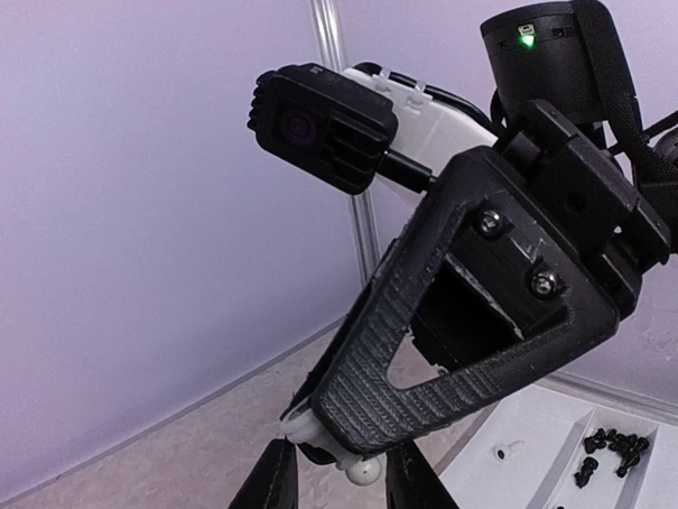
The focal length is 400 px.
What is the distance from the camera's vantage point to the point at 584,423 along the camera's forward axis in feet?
1.17

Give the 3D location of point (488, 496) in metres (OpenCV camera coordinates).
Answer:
(0.144, 0.233, 0.315)

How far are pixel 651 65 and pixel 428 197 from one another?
1.358 ft

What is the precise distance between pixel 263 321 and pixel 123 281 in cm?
23.9

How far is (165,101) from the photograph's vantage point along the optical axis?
466 millimetres

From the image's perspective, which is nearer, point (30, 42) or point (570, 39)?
point (570, 39)

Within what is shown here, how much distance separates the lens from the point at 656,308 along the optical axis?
38.3cm

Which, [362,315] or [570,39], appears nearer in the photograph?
[362,315]

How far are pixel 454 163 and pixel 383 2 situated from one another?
0.56m

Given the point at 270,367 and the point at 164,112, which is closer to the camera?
the point at 164,112

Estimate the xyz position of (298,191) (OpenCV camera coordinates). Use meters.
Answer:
(-0.065, -0.103, 0.635)

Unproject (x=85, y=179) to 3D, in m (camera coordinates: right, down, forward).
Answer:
(-0.314, -0.093, 0.416)

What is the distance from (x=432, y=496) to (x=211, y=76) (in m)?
0.56

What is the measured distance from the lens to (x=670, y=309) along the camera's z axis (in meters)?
0.37

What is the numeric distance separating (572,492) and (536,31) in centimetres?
38.3

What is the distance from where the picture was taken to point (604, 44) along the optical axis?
0.390 feet

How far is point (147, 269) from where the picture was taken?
49.1cm

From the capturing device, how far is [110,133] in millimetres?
427

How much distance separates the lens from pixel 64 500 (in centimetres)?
35.2

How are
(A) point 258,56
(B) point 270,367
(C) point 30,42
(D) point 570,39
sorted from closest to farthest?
(D) point 570,39
(C) point 30,42
(A) point 258,56
(B) point 270,367

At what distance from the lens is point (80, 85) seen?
0.39 m

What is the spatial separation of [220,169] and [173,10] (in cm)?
24.3

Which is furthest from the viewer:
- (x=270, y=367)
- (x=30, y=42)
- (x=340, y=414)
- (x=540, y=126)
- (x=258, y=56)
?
(x=270, y=367)
